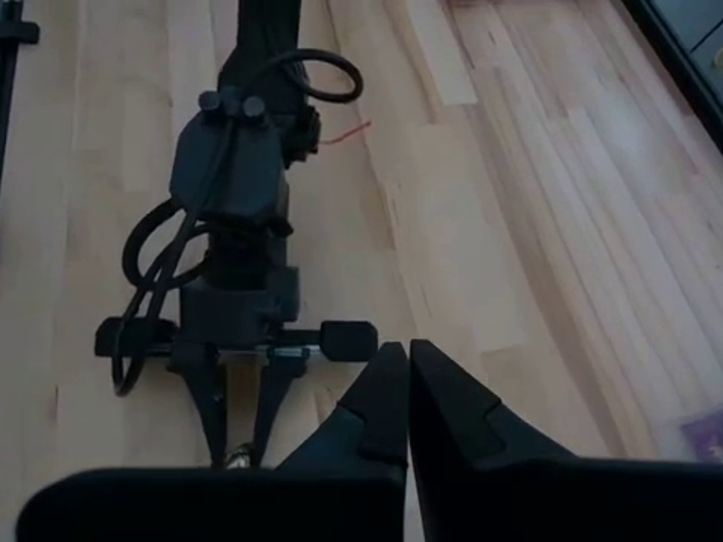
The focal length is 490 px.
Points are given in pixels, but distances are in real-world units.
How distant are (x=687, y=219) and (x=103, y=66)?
2.004 ft

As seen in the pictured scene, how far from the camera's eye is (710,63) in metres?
1.949

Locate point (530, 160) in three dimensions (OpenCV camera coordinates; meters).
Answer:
(0.172, -0.112, 0.502)

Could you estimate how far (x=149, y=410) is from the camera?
0.351 meters

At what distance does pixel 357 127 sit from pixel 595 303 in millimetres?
279

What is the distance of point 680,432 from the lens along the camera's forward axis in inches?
15.40

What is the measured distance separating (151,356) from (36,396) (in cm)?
9.3

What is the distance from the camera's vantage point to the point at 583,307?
0.432m

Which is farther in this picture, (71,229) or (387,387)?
(71,229)

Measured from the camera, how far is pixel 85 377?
1.167 feet

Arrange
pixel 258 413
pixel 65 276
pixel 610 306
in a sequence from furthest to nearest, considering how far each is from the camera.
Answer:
pixel 610 306
pixel 65 276
pixel 258 413

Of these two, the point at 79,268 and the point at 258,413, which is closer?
the point at 258,413

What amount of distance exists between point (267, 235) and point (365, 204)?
0.159m

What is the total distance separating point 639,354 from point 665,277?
88 mm

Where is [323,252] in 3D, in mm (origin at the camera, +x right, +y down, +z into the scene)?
(-34, -16, 426)

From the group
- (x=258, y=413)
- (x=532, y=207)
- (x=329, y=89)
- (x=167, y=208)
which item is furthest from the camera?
(x=329, y=89)

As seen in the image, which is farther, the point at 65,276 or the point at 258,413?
the point at 65,276

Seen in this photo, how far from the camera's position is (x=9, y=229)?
1.312ft

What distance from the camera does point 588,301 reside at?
43.5 centimetres

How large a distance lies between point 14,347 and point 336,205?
28.2cm

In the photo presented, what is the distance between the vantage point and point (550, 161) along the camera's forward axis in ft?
1.652

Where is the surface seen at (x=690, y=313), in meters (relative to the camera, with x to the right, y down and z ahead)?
(0.294, 0.039, 0.442)

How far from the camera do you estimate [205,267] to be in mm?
314
